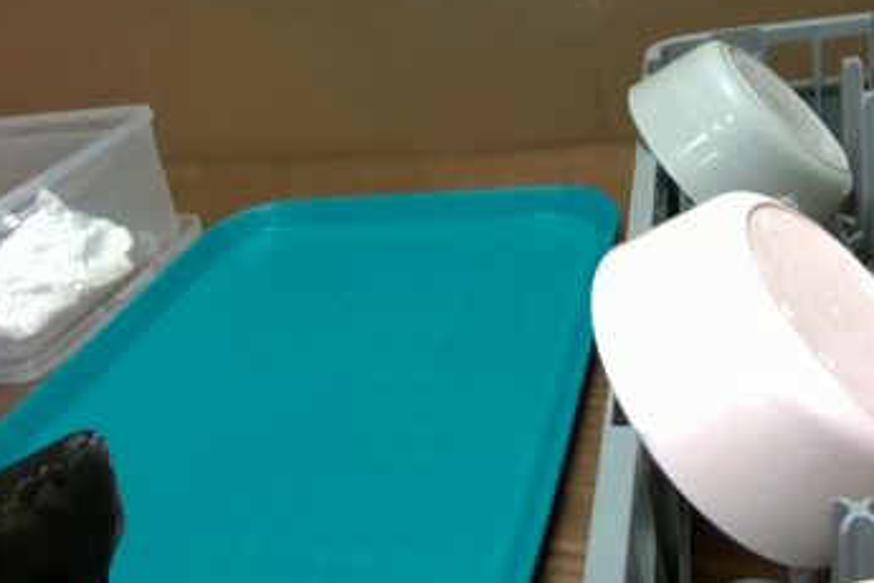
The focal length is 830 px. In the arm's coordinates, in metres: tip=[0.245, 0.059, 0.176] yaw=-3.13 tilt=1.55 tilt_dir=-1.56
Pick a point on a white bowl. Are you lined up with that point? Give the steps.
White bowl: at (758, 348)
Spot straight below the gripper: below the image
Offset right in the image ≈ 0.054 m
Offset up in the image ≈ 0.108 m
Image right, in the arm's axes = (cos(yaw), sin(yaw)) = (cos(-3.13), sin(-3.13)) = (-1.000, -0.012)
Image up, in the arm's axes = (-sin(yaw), cos(yaw)) = (0.012, -1.000)
Move = offset right × image right + offset up × image up = 0.054 × (-1.000, -0.012) + 0.108 × (0.012, -1.000) = (-0.053, -0.109) m
New position = tip + move = (0.245, 0.059) + (-0.053, -0.109) = (0.192, -0.050) m
Distance to move = √((-0.053)² + (-0.109)²) = 0.121 m
Lined up (within 0.02 m)? 0.121 ≥ 0.02, so no
